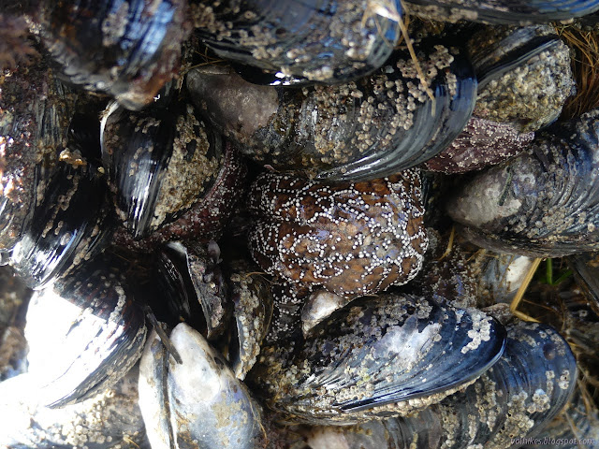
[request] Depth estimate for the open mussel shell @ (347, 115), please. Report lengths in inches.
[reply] 10 in from the camera.
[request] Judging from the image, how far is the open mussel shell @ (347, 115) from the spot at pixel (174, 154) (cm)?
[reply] approx 7 cm
